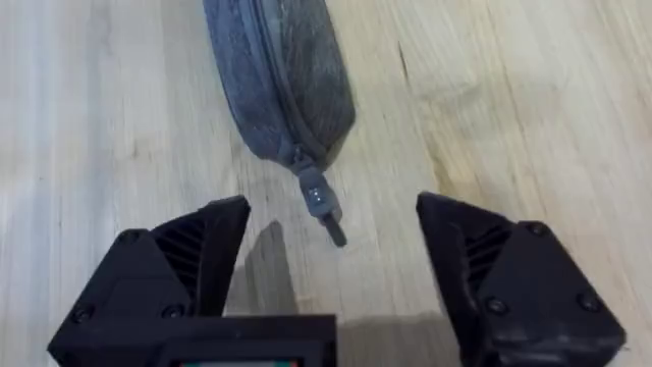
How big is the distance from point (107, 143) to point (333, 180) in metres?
0.18

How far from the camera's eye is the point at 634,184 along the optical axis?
0.749ft

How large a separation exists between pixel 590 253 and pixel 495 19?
0.17 meters

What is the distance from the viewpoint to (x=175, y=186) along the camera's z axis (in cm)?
27.1

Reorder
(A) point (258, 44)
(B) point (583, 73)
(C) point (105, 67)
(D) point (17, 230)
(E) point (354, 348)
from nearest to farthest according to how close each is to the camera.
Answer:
(A) point (258, 44)
(E) point (354, 348)
(B) point (583, 73)
(D) point (17, 230)
(C) point (105, 67)

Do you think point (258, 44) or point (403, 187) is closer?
point (258, 44)

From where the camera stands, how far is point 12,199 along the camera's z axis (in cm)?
28.7

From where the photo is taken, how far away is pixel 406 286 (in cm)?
23.1

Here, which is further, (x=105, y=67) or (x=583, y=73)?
(x=105, y=67)

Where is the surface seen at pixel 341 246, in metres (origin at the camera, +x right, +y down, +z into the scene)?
(0.007, 0.044, 0.242)

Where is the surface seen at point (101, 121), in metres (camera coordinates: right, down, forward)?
(-0.180, -0.044, 0.293)

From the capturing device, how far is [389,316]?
22.9 centimetres

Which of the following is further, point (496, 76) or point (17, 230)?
point (17, 230)

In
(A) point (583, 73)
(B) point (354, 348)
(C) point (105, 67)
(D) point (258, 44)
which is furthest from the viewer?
(C) point (105, 67)

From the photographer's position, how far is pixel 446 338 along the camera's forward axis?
0.22m

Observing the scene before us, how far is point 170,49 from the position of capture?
30.1 centimetres

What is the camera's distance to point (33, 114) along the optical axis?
304 mm

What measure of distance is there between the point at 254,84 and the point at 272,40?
1.01 inches

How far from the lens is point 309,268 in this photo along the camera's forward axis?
24.3 centimetres

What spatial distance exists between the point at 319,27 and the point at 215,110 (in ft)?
0.34

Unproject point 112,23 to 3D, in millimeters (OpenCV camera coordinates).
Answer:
(-184, -131, 315)

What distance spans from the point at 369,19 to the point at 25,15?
0.30 meters

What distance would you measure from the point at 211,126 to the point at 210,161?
27 millimetres
